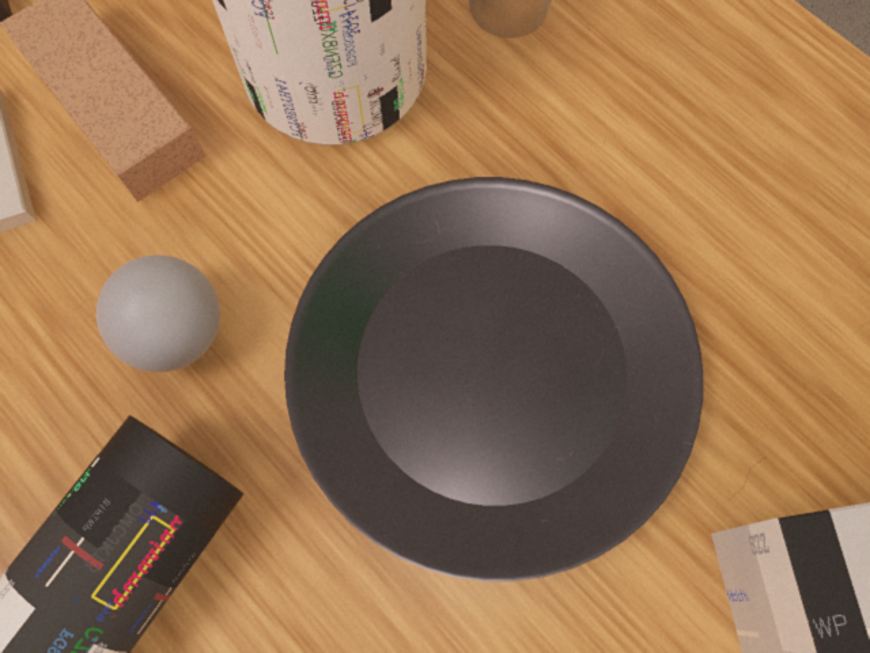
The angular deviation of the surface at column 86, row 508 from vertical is 70°.
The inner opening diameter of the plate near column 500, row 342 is 14.2 cm.
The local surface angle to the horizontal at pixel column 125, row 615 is 58°.
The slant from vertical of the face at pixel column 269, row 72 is 0°.
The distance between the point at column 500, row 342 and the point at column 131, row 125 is 15.7 cm.
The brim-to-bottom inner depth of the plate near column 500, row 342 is 0.8 cm.
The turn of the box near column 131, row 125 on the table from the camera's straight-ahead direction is 39°.
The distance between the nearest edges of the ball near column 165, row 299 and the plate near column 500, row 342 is 2.4 cm.
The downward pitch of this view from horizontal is 71°.
